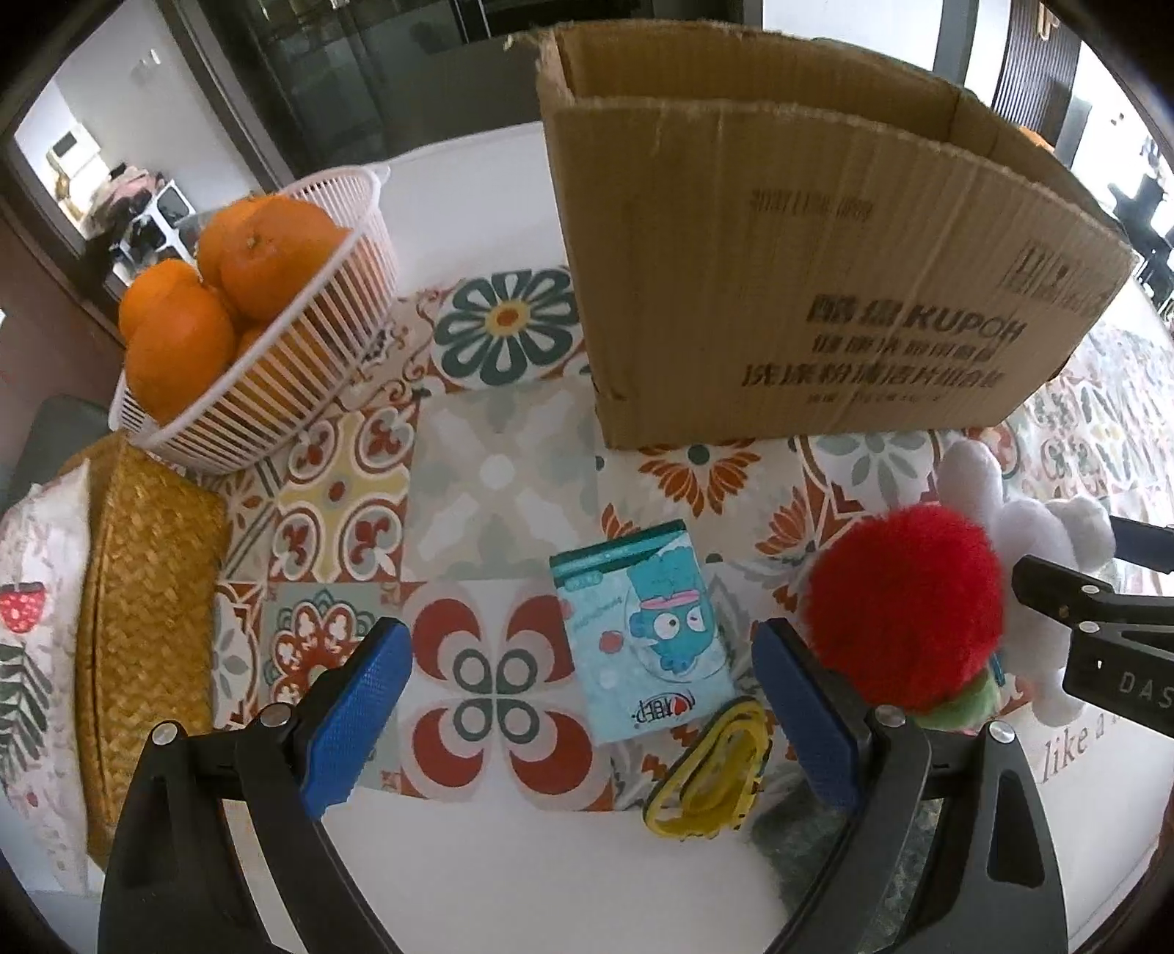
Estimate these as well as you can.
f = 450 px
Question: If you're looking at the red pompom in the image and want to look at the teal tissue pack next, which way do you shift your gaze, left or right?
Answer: left

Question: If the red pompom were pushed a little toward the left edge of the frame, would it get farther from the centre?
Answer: no

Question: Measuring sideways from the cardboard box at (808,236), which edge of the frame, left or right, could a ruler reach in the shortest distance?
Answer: right

